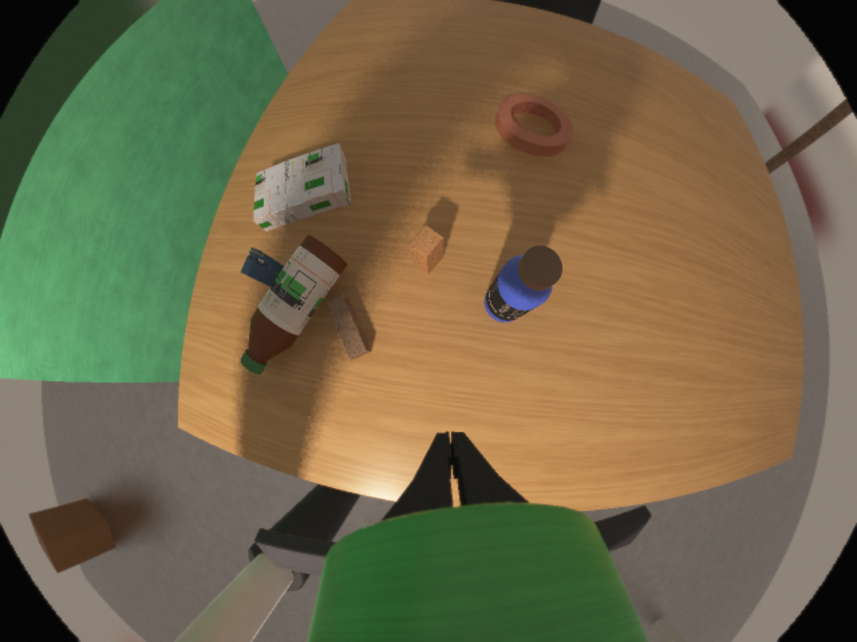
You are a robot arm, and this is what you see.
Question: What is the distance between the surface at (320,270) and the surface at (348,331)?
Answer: 3in

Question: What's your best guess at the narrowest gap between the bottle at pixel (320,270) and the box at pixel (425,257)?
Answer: 3in

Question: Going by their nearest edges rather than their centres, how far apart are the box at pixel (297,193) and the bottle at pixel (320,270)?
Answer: 2in

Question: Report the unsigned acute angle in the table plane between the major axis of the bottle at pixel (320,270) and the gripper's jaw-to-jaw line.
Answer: 54 degrees

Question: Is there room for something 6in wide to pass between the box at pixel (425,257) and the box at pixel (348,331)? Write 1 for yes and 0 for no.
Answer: 0

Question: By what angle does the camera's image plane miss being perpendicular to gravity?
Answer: 8 degrees

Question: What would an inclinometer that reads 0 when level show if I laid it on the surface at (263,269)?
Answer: 90 degrees

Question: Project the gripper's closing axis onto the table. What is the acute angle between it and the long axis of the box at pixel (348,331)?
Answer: 66 degrees

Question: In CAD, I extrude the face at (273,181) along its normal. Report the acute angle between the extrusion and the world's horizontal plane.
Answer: 90 degrees

